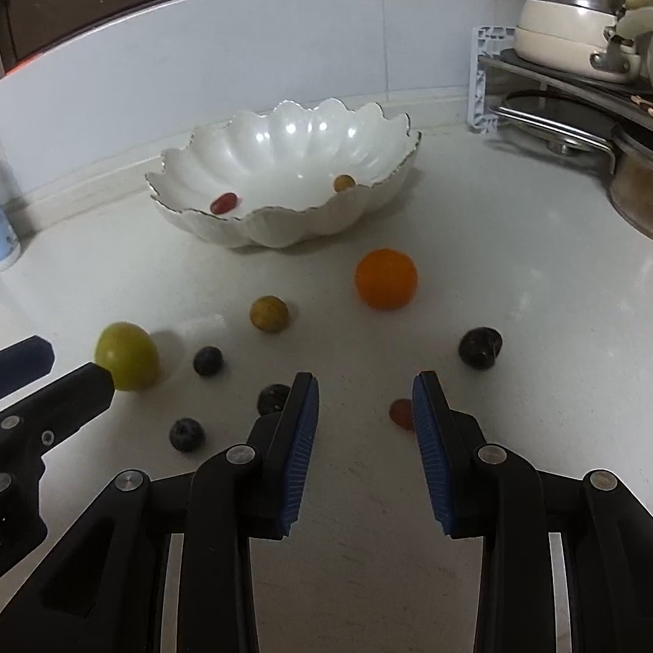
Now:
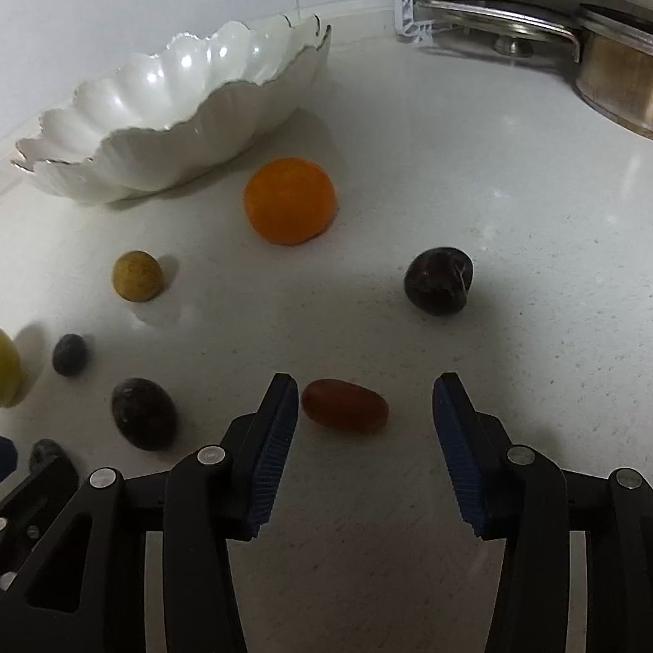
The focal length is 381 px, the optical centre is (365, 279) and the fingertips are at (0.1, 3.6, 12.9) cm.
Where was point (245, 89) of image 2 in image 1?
[361, 190]
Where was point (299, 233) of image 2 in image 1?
[391, 303]
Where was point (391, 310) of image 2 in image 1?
[446, 363]
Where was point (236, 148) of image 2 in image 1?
[344, 226]
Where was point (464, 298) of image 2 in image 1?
[493, 361]
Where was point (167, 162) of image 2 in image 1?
[295, 232]
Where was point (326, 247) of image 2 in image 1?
[408, 315]
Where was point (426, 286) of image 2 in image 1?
[471, 350]
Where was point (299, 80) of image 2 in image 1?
[397, 182]
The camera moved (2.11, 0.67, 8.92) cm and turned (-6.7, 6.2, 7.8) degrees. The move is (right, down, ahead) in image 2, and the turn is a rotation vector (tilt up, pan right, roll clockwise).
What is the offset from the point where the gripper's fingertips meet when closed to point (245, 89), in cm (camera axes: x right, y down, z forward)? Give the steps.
In image 1: (361, 190)
Lens distortion: too large to triangulate
Estimated depth ≈ 18.0 cm
Right of the camera ≈ -6.5 cm
Down from the camera ≈ -10.3 cm
From the fingertips = (right, down, depth) − fingertips = (-6.5, -10.3, 18.0) − (0.1, 3.6, 12.9) = (-6.6, -13.9, 5.1) cm
Would closing now pinch that exact spot? no
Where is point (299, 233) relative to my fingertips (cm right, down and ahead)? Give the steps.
In image 1: (391, 303)
Lens distortion: small
Without the rotation = (391, 303) rotated by (6.7, -6.2, -7.8) degrees = (350, 258)
Shift in x = 350 − 299 = 51 px
Pixels from centre = 350 − 365 = -15 px
Depth = (focal length × move right − pixels from centre × move ahead) / shift = (381 × 2.11 − (-15) × 8.92) / 51 = (803.91 − (-133.8)) / 51 = 937.71 / 51 = 18.4 cm
Right of the camera = (x − centre x) × depth / focal length = (299 − 365) × 18.4 / 381 = -3.2 cm
Down from the camera = (y − centre y) × depth / focal length = (233 − 279) × 18.4 / 381 = -2.2 cm
From the fingertips = (right, down, depth) − fingertips = (-3.2, -2.2, 18.4) − (0.1, 3.6, 12.9) = (-3.3, -5.8, 5.5) cm
Would closing now pinch that exact spot? no
